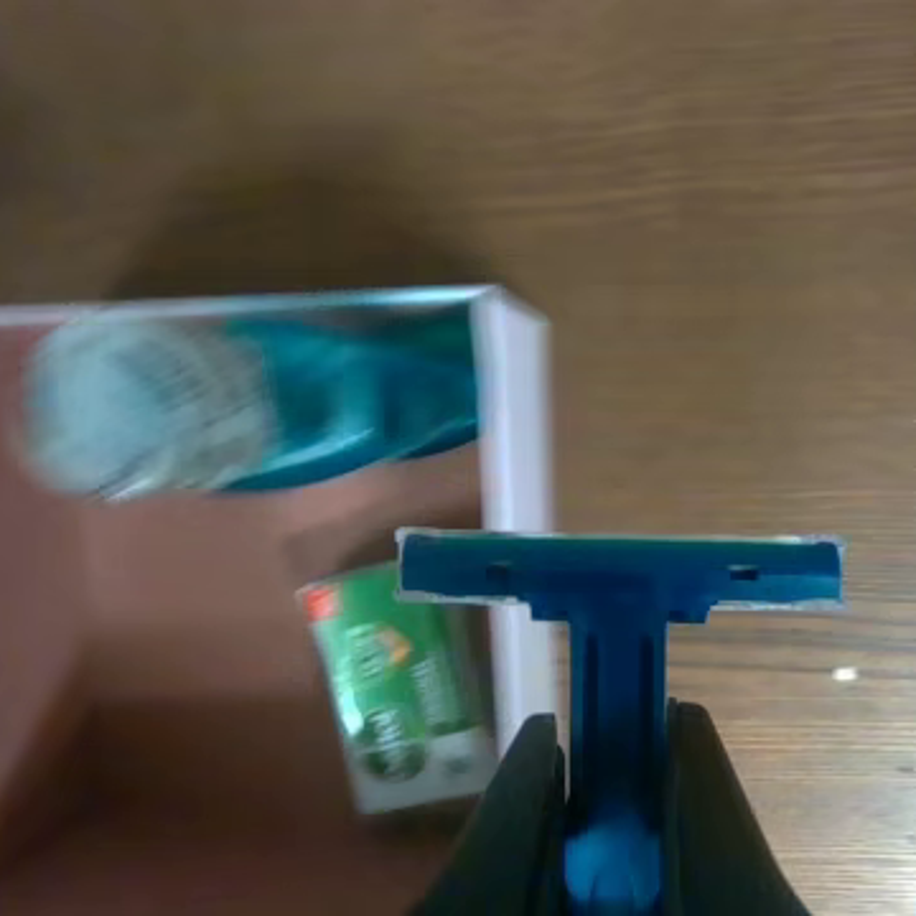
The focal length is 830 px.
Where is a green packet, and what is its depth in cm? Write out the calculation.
Location: (393, 645)
Opposite edges: (372, 568), (437, 799)
Size in pixels = sqrt((437 - 372)**2 + (799 - 568)**2) = 240 px
Actual size ~ 8.7 cm
Distance = focal length * actual size / size in pixels = 830 * 8.7 / 240 = 30.1 cm
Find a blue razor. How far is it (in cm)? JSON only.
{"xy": [619, 586], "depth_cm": 8.0}
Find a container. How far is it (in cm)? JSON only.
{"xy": [97, 711], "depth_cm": 33.4}
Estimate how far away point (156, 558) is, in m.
0.33
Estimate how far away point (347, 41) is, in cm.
30.5
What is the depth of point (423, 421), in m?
0.20
